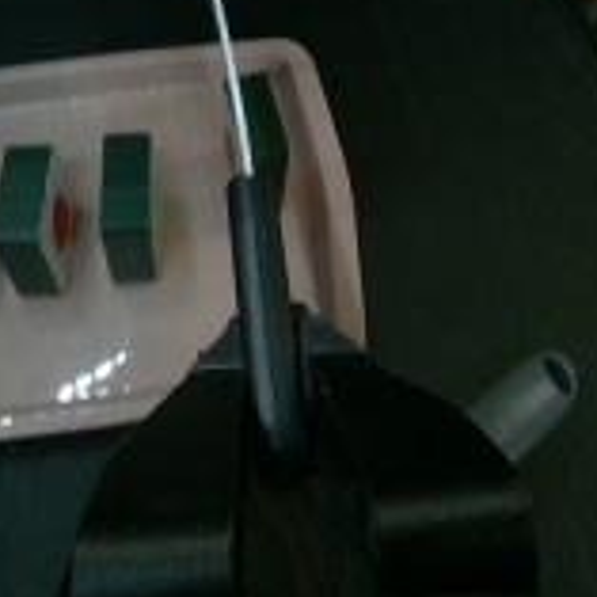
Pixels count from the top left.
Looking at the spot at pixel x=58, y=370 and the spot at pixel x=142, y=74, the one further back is the spot at pixel x=142, y=74.
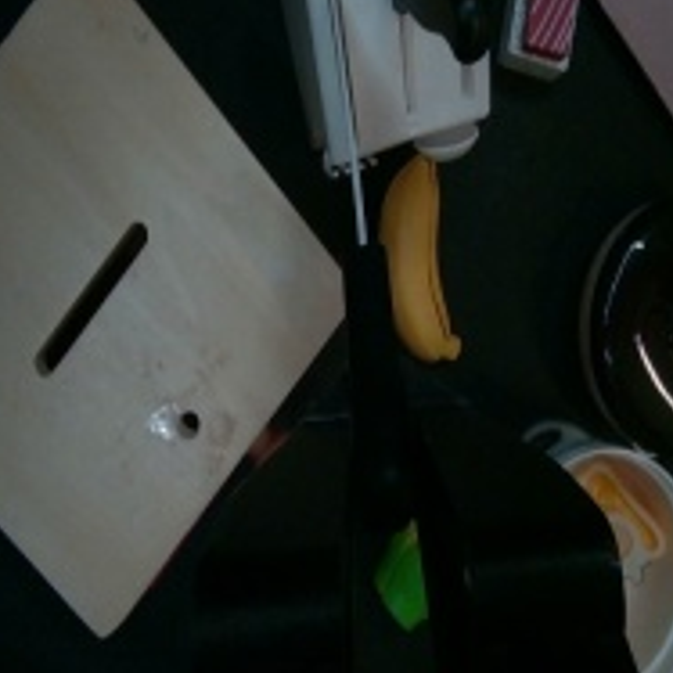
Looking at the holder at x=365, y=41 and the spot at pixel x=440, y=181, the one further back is the spot at pixel x=440, y=181.
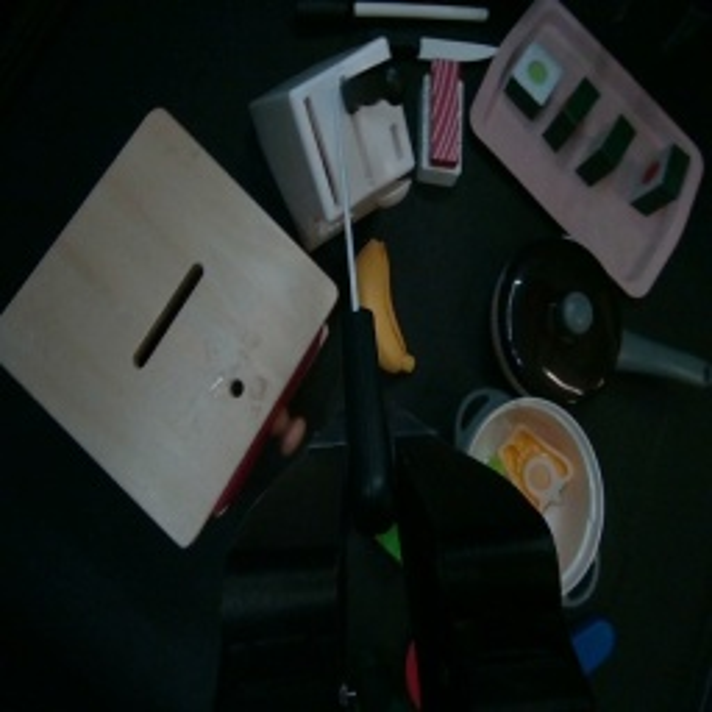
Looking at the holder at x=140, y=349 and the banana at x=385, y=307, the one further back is the banana.
